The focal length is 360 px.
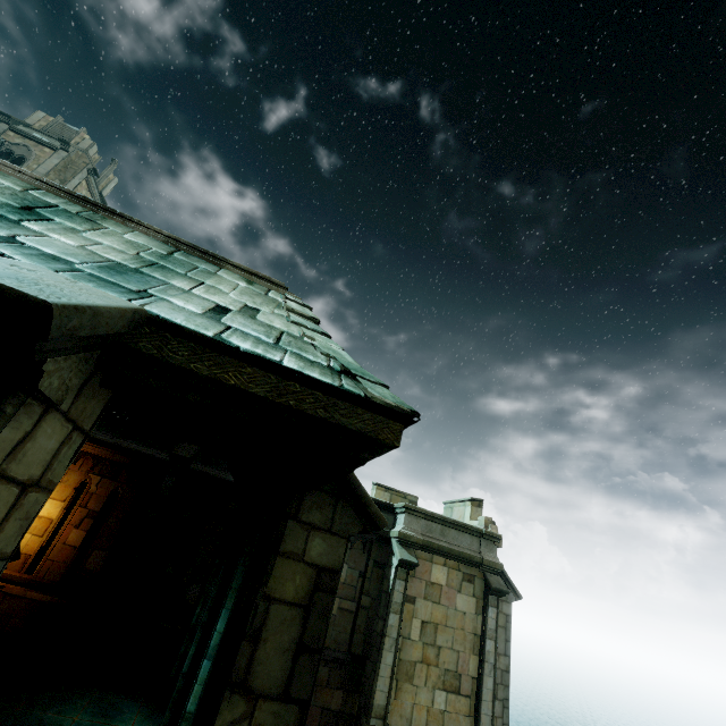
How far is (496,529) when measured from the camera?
48.1 feet

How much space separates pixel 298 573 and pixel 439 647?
1144cm

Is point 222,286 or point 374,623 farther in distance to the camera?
point 374,623

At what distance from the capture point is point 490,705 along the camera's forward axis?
11.7 metres

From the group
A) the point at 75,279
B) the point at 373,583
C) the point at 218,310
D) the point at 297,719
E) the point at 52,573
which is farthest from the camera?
the point at 373,583

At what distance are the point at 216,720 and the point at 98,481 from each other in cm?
1101

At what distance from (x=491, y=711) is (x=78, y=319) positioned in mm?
16045

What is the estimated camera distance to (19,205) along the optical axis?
2.95 m

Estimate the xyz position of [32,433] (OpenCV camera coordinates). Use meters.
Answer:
(-1.60, 0.34, 1.76)

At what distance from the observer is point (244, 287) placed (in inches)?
142

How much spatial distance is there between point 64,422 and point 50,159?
122 ft

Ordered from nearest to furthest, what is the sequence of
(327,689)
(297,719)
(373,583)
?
1. (297,719)
2. (327,689)
3. (373,583)

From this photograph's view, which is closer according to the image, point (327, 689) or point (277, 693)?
point (277, 693)

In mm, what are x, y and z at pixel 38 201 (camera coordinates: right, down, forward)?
(-2875, -1430, 3211)

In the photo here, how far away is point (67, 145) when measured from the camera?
27875 millimetres

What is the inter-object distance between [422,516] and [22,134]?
38.6 m

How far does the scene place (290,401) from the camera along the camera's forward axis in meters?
2.38

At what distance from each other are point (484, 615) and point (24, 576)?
46.7 ft

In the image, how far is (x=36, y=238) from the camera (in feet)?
8.42

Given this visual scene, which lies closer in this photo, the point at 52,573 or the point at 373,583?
the point at 52,573

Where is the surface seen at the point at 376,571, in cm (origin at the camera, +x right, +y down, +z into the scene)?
(47, 757, 1320)

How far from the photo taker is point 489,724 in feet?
37.5

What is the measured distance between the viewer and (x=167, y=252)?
348 cm
